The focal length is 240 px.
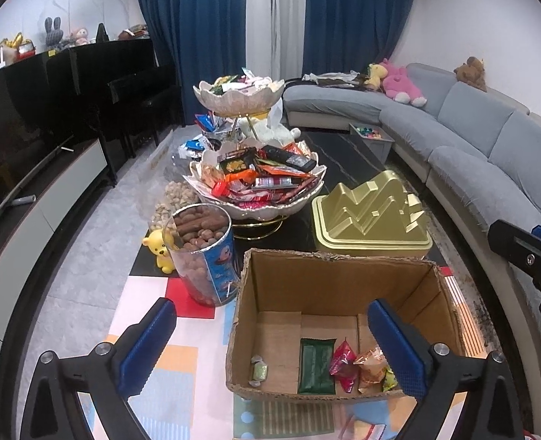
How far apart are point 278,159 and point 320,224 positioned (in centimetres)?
20.6

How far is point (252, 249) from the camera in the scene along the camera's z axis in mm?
249

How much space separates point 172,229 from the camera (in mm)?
323

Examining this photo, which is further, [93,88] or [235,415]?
[93,88]

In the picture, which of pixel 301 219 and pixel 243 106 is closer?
pixel 243 106

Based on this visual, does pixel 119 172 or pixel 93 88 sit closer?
pixel 93 88

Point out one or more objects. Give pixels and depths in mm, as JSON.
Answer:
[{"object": "open brown cardboard box", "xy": [336, 317], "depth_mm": 334}, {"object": "two-tier cream petal-shaped snack stand", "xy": [259, 187], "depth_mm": 412}, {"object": "flat dark green packet", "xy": [315, 367], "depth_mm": 267}, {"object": "red foil sachet", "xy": [343, 363], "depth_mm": 242}, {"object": "blue label", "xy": [224, 263], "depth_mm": 308}]

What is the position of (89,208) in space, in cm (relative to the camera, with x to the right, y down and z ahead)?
(-119.5, -9.3, 121.8)

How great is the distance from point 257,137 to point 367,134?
1.191m

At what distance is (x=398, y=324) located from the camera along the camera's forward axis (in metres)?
0.080

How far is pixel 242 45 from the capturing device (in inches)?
71.91

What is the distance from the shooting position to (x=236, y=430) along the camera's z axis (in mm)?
212

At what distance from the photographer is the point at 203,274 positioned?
0.303 meters

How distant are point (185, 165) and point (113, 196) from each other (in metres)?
1.218

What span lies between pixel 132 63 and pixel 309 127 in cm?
179.6

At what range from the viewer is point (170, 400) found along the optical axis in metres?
0.235

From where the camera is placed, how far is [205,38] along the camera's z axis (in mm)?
1741

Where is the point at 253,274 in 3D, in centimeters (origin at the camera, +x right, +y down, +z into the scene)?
(-2.0, 6.4, 27.3)
